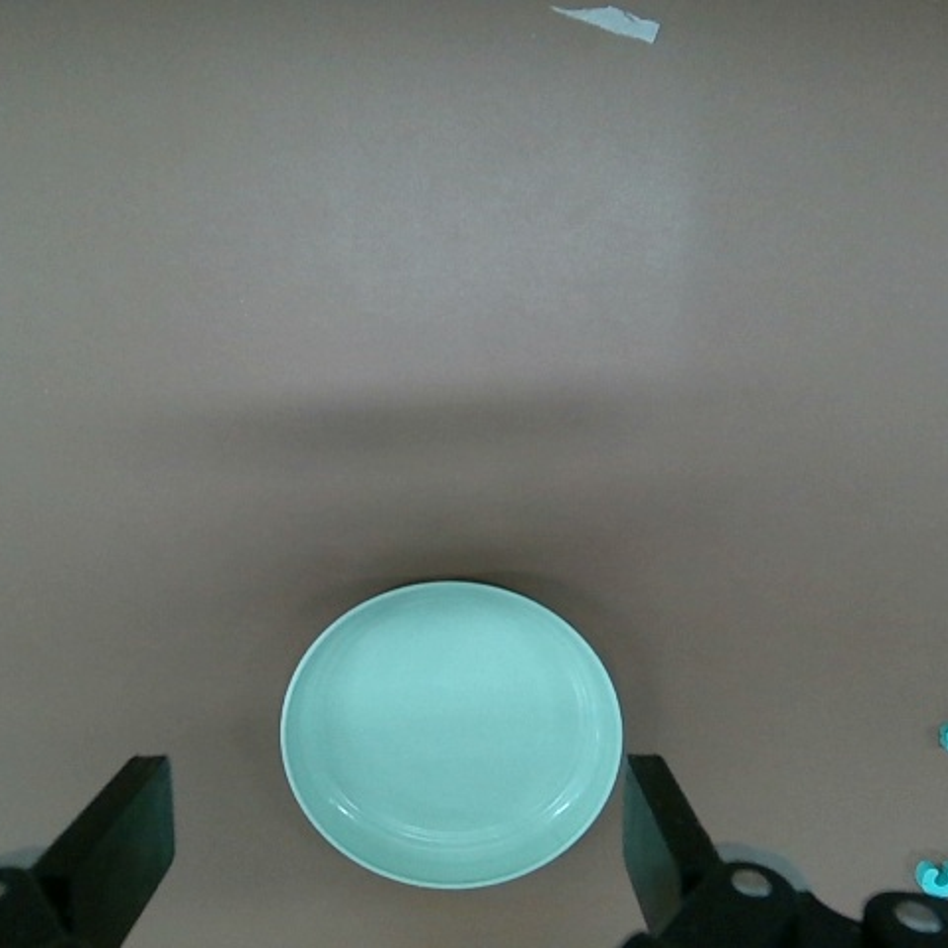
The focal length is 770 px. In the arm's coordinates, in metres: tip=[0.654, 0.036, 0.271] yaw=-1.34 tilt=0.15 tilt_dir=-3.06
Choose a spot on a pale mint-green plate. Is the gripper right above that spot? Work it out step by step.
Pale mint-green plate: at (453, 719)
Where the gripper would land: (440, 474)
Gap right in the picture ≈ 0.005 m
Gap up in the picture ≈ -0.150 m
Picture right, in the arm's axes = (cos(yaw), sin(yaw)) = (cos(-1.34), sin(-1.34)) = (0.229, -0.973)
Picture up, in the arm's axes = (-sin(yaw), cos(yaw)) = (0.973, 0.229)
Move = gap right * picture right + gap up * picture up = 0.005 * (0.229, -0.973) + (-0.150) * (0.973, 0.229) = (-0.145, -0.039) m
Target = tip + move = (0.654, 0.036) + (-0.145, -0.039) = (0.509, -0.003) m
Length of the move = sqrt((-0.145)^2 + (-0.039)^2) = 0.150 m
Lined up (within 0.02 m)? 0.150 >= 0.02, so no
